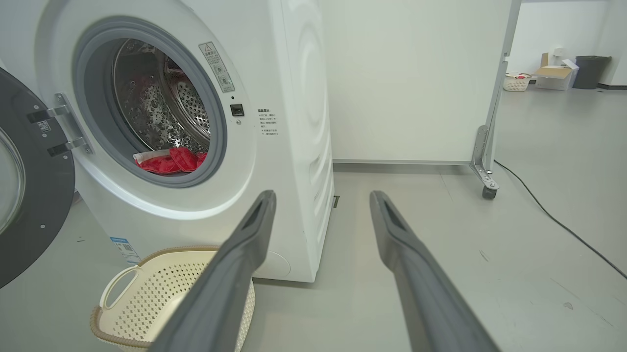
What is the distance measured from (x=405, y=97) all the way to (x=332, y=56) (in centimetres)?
30.0

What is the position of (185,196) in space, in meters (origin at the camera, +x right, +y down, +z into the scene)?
(-0.280, 0.006, 0.525)

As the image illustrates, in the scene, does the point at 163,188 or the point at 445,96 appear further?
the point at 445,96

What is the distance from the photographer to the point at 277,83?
35.8cm

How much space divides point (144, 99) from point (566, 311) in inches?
42.14

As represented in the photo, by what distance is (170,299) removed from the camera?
579mm

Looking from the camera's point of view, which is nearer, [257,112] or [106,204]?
[257,112]

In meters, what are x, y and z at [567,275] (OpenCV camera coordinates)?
(0.598, 0.194, 0.533)

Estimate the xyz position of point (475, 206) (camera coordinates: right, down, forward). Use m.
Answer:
(0.542, 0.043, 0.793)

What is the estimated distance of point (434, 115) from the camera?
88.1 cm

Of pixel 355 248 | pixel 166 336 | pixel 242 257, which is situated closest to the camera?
pixel 166 336

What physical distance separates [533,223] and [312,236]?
2.215 ft

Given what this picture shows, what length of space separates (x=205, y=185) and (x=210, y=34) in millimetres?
275

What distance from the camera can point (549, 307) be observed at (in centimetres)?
47.7

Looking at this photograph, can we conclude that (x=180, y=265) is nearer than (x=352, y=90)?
Yes

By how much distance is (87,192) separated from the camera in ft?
1.825

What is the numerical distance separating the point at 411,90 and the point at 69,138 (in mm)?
974

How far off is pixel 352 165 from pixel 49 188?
40.05 inches

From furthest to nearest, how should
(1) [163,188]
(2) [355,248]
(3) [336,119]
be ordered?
(3) [336,119], (2) [355,248], (1) [163,188]

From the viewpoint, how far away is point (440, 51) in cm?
78.4

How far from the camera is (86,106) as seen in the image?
472mm

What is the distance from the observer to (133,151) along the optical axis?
548mm

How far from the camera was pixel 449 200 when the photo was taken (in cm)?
83.7
